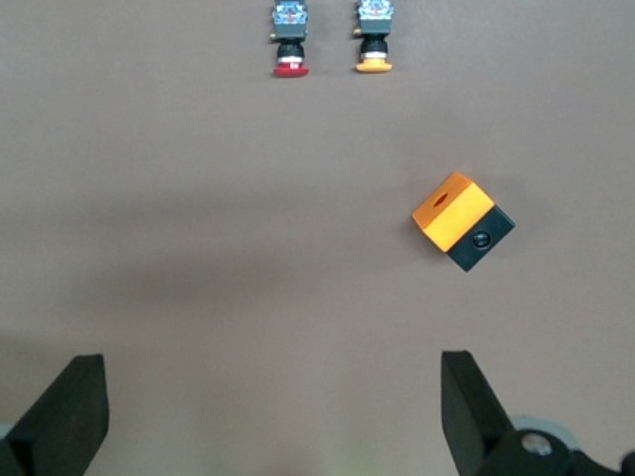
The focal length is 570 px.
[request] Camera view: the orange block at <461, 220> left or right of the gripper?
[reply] right
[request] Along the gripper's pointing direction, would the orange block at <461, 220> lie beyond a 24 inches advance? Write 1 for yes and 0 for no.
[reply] 0
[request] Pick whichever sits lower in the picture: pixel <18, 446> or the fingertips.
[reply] pixel <18, 446>
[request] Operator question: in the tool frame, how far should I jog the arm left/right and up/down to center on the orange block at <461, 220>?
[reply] right 6.5 inches; down 2.1 inches
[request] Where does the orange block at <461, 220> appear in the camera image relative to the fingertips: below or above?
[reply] above
